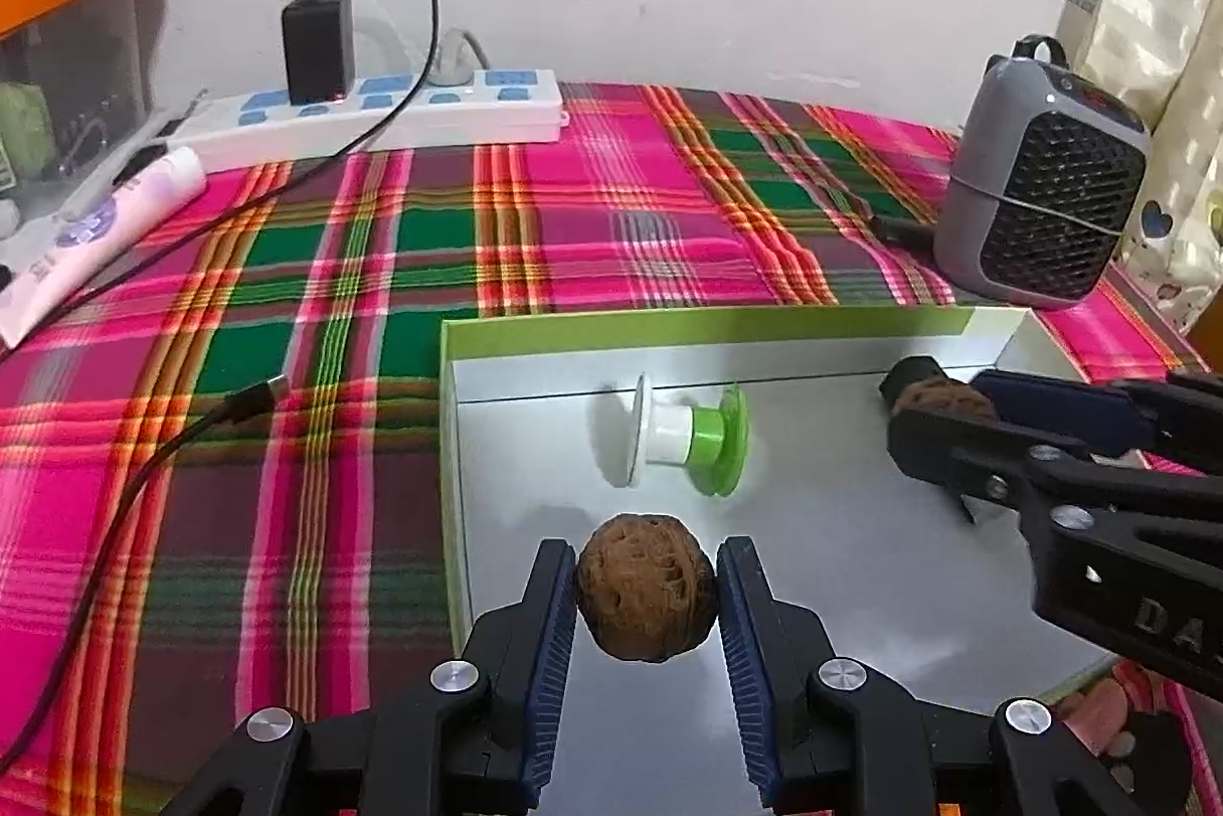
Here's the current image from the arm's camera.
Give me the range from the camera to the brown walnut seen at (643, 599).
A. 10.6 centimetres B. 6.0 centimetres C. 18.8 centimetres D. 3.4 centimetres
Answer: A.
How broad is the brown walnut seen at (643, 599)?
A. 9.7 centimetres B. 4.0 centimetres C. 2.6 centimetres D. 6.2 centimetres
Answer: C.
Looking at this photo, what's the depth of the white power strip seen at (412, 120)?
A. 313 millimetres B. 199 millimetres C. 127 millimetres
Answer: A.
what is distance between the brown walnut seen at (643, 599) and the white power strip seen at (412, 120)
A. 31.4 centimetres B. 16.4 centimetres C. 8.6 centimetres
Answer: A.
